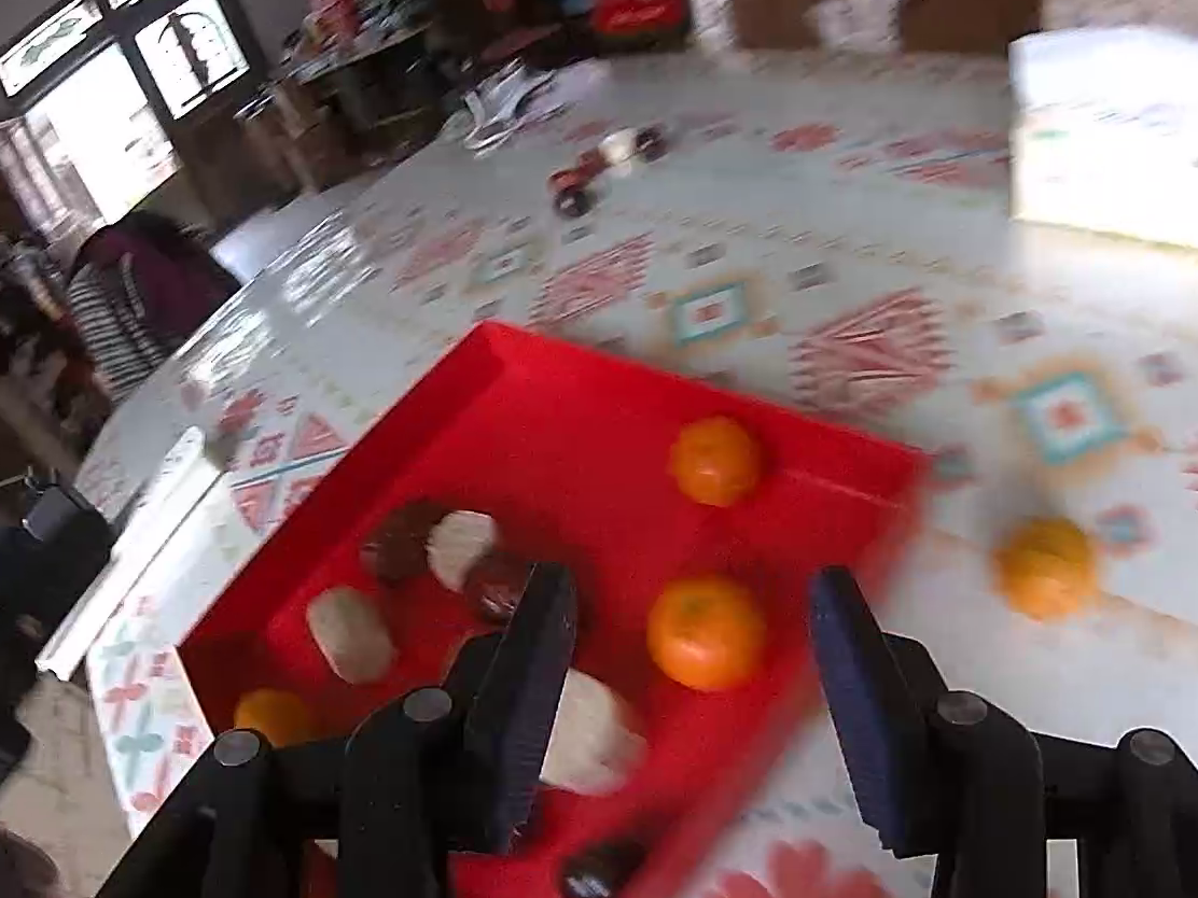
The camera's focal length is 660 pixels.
> is the orange at <707, 625> narrow enough for a gripper opening of 0.02 m?
no
> Which direction on screen, down or up, brings the tissue box at <1185, 201> to the orange at <707, 625>?
down
> To get to the orange at <707, 625> in this view, which way must the tissue box at <1185, 201> slide, left or right?
left
